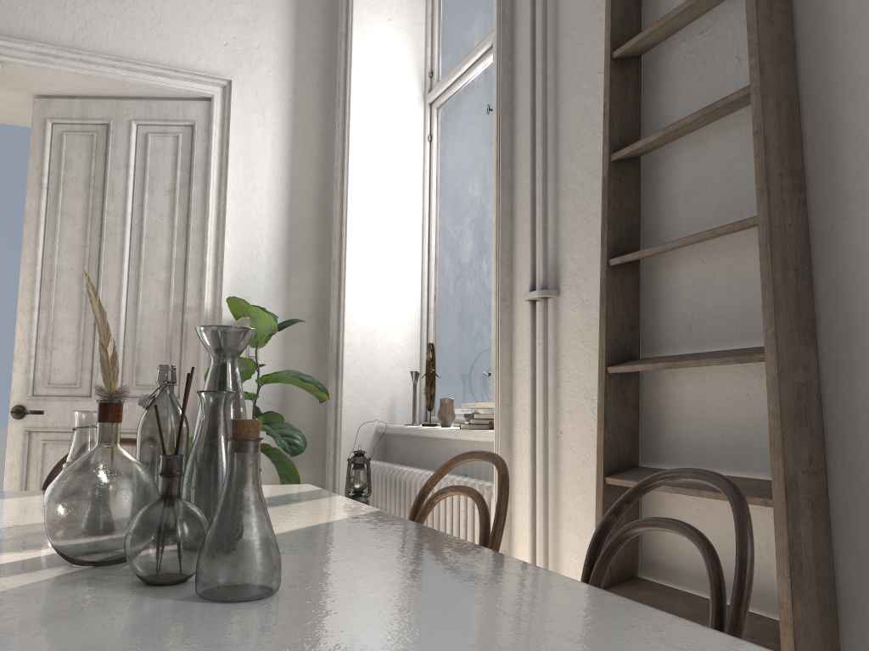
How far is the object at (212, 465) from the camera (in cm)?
123.1
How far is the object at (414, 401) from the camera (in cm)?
397.1
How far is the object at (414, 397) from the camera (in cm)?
410.1
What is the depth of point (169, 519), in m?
0.941
